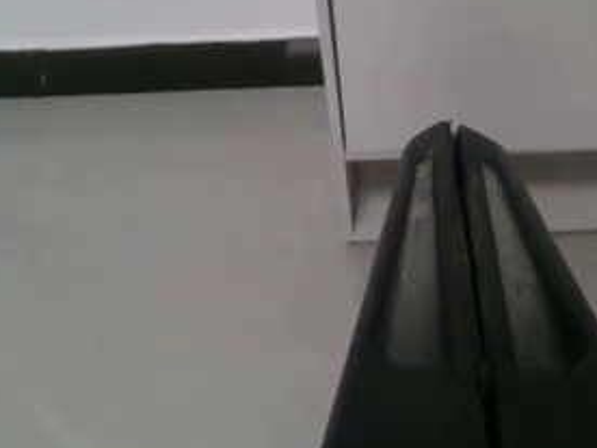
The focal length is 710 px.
Pixel (591, 243) vs pixel (245, 50): is the first one farther from the camera? (Y/N)
N
Where along the depth axis is pixel (146, 107), counting from the camera in centimetres? Digits only.
78.5
what is distance between pixel (591, 243) and pixel (245, 50)
[centimetres] Digits only.
40.3
What distance separates pixel (286, 252) from the camera in centimetres? Digits only.
65.9
